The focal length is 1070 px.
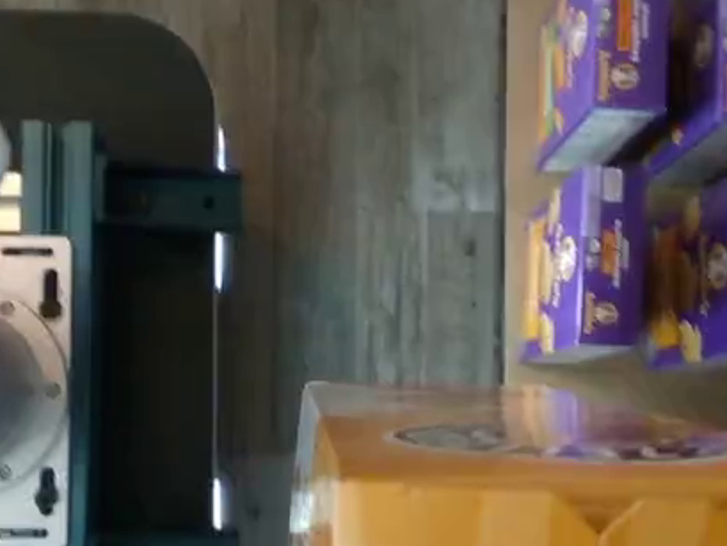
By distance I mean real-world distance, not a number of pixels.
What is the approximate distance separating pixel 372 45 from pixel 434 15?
74 mm

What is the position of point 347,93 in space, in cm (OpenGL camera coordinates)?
(-1.7, 18.7, -113.1)

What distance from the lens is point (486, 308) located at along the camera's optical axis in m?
1.10

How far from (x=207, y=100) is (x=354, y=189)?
14.42 inches

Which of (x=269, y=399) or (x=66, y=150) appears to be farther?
(x=269, y=399)

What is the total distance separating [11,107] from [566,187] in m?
0.43

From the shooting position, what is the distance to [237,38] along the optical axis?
1132mm

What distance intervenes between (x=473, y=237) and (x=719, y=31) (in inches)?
13.04

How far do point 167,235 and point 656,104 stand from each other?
1.292 feet

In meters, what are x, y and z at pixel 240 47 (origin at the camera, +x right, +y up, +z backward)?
(-0.128, 0.234, -1.131)

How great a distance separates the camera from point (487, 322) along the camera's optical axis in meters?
1.10

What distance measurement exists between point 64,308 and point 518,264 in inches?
19.48

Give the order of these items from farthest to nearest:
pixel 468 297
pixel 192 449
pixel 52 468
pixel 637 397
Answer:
pixel 468 297, pixel 637 397, pixel 192 449, pixel 52 468

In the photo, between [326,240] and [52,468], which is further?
[326,240]

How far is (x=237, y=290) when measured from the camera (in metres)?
1.09

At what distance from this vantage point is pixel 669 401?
102.3 centimetres

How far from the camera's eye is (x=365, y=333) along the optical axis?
108.9cm

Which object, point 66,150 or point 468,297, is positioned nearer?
point 66,150

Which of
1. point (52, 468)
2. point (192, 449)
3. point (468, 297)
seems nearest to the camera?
point (52, 468)

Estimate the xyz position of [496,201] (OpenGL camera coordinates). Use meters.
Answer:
(0.138, 0.073, -1.122)

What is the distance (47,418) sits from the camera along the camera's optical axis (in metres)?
0.64

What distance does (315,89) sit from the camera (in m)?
1.13

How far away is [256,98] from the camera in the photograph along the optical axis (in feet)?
3.68
